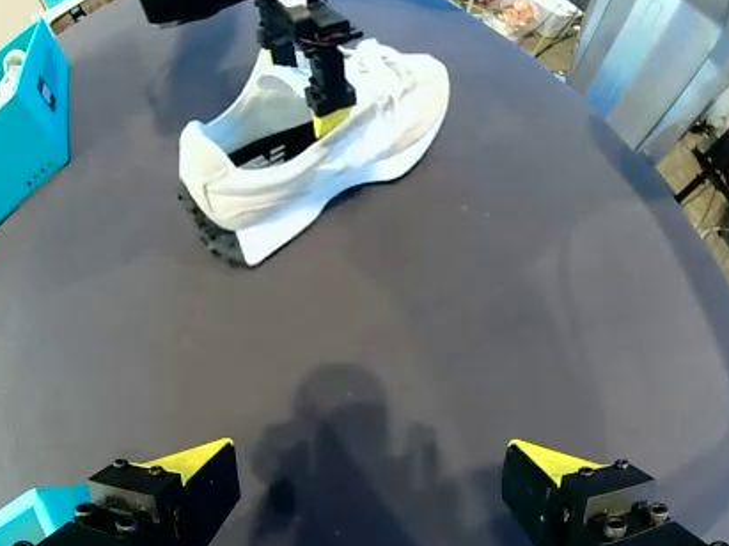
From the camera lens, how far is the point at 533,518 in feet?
0.257

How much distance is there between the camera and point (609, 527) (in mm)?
50

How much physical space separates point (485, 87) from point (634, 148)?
0.540 meters

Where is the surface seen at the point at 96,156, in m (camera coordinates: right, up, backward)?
(-0.337, 0.154, -0.369)

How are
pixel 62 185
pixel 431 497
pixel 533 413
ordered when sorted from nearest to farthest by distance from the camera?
pixel 431 497
pixel 533 413
pixel 62 185

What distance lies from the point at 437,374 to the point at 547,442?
0.363 ft

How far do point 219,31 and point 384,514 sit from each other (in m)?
0.663

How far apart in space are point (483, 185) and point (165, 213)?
314 mm

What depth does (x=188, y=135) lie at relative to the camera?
0.749ft

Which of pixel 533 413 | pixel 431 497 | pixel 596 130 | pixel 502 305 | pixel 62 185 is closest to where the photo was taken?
pixel 431 497

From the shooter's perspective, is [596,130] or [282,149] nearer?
[282,149]

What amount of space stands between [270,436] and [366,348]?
101 mm

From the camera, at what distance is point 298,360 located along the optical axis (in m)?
0.279

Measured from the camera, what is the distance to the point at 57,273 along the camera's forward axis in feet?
1.001

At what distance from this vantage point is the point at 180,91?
41.1 centimetres

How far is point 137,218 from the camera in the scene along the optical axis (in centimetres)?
33.0

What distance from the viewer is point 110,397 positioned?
0.259 m

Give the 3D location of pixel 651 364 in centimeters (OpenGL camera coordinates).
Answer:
(28.2, -8.3, -28.1)

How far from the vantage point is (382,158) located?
321 millimetres

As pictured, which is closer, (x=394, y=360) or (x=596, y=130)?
(x=394, y=360)

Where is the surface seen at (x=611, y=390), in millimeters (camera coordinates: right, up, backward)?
(221, -101, -271)

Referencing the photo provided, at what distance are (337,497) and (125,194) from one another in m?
0.365

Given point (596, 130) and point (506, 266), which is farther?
point (596, 130)
